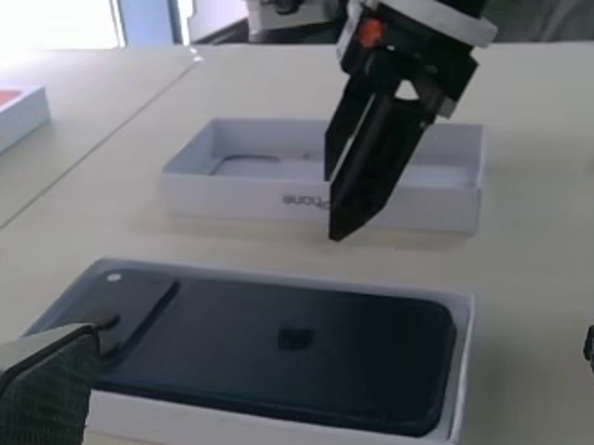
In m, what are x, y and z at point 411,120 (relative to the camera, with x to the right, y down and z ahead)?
(0.050, -0.044, 0.318)

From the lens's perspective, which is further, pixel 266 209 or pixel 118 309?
pixel 266 209

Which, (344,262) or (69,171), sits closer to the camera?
(344,262)

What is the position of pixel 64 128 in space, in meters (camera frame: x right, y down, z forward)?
(-0.175, -0.071, 0.544)

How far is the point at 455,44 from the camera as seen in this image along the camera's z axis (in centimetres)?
31.6

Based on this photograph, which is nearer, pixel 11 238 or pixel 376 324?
pixel 376 324

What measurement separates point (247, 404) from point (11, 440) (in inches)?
6.38

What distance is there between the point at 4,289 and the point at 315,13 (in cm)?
19.3

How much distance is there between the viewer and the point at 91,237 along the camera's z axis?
0.383 m

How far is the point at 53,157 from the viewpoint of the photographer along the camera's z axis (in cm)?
49.2

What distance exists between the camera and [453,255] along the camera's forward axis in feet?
1.134

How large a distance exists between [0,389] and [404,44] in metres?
0.271

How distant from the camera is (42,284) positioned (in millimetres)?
342

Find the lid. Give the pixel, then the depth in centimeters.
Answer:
(424, 197), 36.4 centimeters

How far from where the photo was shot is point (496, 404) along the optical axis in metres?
0.252

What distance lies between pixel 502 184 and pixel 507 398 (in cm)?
18.4

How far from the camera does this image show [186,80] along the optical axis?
0.641 m

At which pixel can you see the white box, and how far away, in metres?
(240, 431), 0.225 metres

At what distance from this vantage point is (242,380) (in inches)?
9.34
